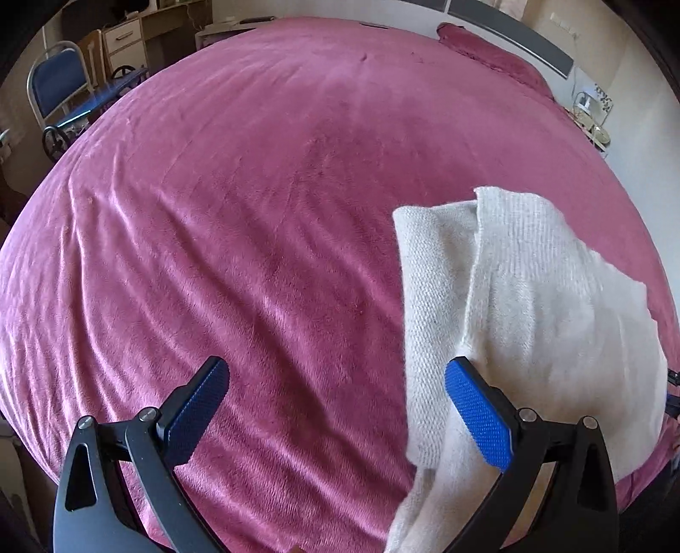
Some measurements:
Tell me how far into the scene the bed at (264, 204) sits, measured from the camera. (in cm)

Its depth is about 19.5 cm.

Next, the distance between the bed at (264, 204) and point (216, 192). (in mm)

About 47 mm.

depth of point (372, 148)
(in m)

It's 0.241 m away.

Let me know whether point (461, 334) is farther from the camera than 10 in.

no

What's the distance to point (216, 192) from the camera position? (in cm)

I'd estimate 19.8 cm.

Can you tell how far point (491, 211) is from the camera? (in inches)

Roughly 7.5 in.

